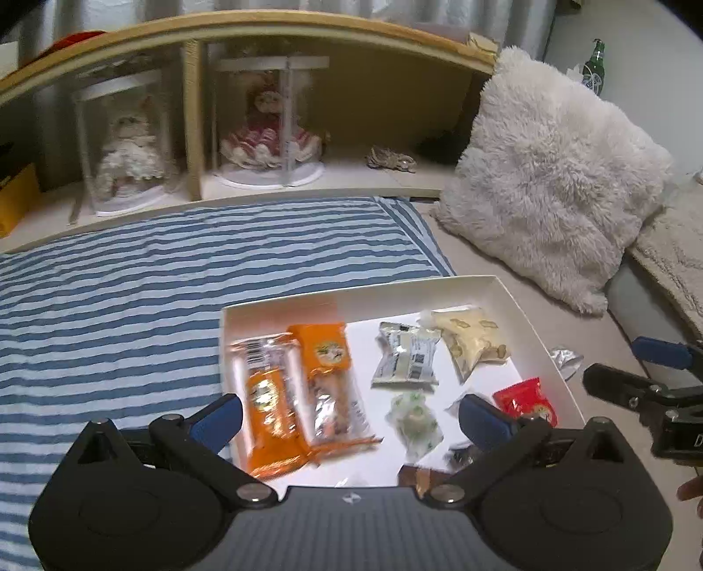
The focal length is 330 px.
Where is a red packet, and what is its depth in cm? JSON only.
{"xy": [524, 399], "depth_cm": 30.6}
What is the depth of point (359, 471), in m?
0.26
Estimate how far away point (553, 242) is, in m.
0.42
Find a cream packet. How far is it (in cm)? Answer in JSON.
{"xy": [472, 337], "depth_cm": 33.5}
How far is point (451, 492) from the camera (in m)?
0.06
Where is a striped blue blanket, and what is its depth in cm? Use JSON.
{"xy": [154, 285], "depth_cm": 33.4}
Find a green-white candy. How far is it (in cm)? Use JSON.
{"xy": [413, 418], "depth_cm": 27.8}
